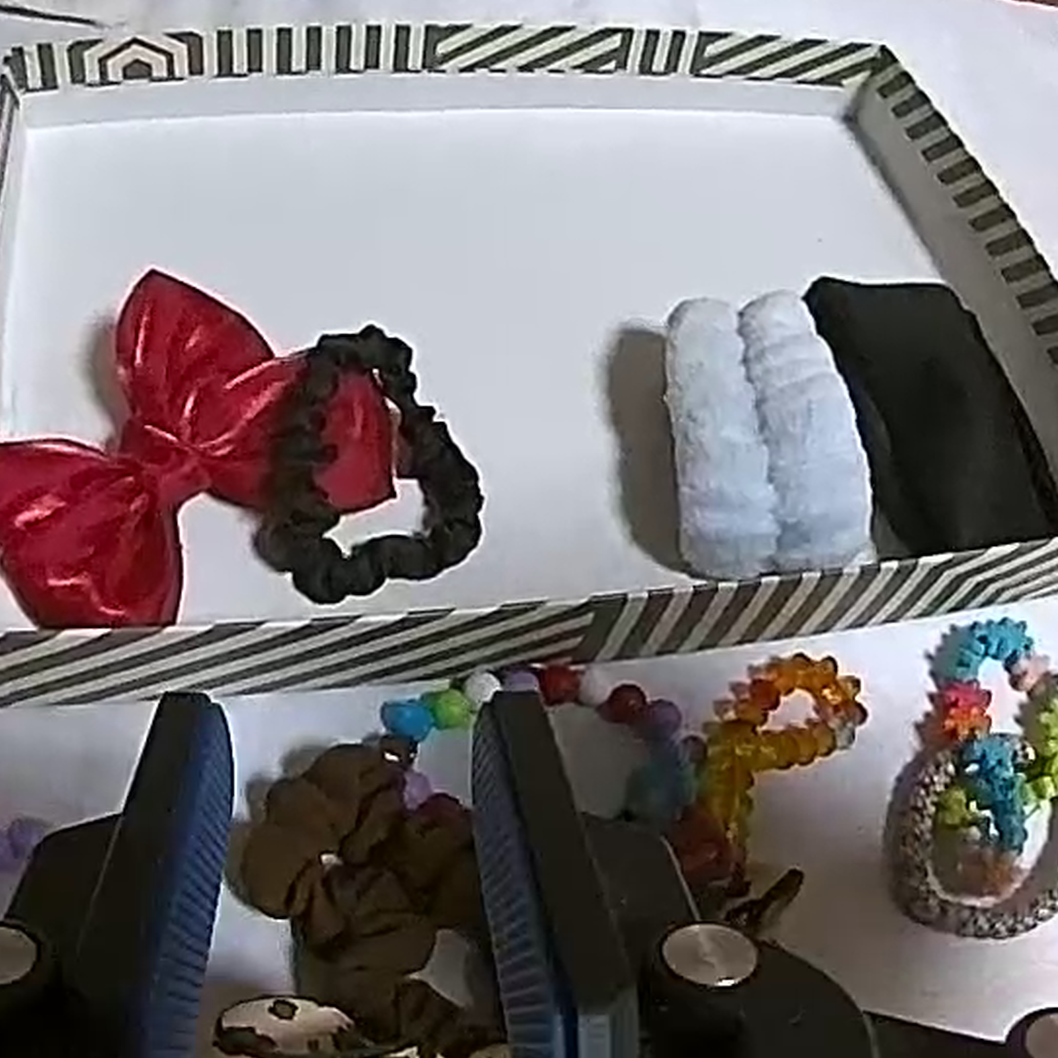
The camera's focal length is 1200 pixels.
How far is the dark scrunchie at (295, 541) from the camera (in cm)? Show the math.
Real span ~ 5.7 cm
Edges: (296, 379), (405, 579)
Span in pixels = sqrt((405 - 296)**2 + (579 - 379)**2) = 228 px
Depth = focal length * real span / span in pixels = 1200 * 5.7 / 228 = 30.0 cm
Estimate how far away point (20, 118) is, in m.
0.39
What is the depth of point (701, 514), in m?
0.29
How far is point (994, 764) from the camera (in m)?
0.26
